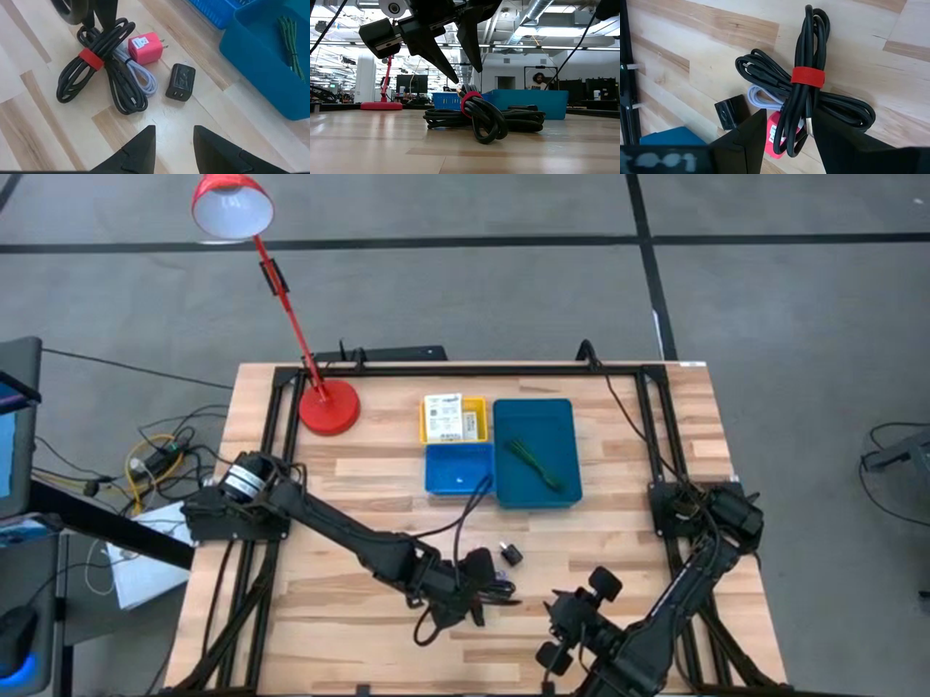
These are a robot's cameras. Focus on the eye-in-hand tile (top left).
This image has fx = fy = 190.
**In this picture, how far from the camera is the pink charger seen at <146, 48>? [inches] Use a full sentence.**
The distance between the lens and the pink charger seen at <146, 48> is 10.2 in.

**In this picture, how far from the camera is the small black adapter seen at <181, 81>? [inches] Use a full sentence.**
The distance between the lens and the small black adapter seen at <181, 81> is 9.8 in.

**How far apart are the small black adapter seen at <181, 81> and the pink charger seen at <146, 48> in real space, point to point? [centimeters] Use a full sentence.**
Between the small black adapter seen at <181, 81> and the pink charger seen at <146, 48>, the distance is 6.5 cm.

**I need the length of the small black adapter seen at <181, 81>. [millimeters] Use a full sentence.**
The longest side of the small black adapter seen at <181, 81> is approximately 48 mm.

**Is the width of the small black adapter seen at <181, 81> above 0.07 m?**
No

